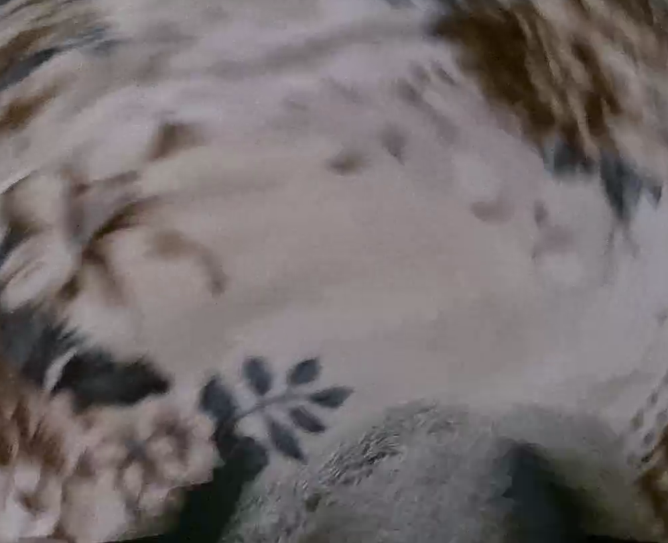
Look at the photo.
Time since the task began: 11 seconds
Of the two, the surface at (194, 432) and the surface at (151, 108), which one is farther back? Between the surface at (194, 432) and the surface at (151, 108), the greater distance from the camera belongs to the surface at (151, 108).
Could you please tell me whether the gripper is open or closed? The gripper appears to be open.
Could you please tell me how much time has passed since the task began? 11 seconds
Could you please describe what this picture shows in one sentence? A blurry close-up shows pale fabric printed with brown flowers and dark blue-grey leaves, with a fluffy grey item and dark finger-like shapes at the bottom edge.
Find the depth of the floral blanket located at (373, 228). The camera is separated from the floral blanket located at (373, 228) by 18.9 centimetres.
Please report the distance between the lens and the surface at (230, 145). The surface at (230, 145) has a depth from the camera of 19.4 centimetres.
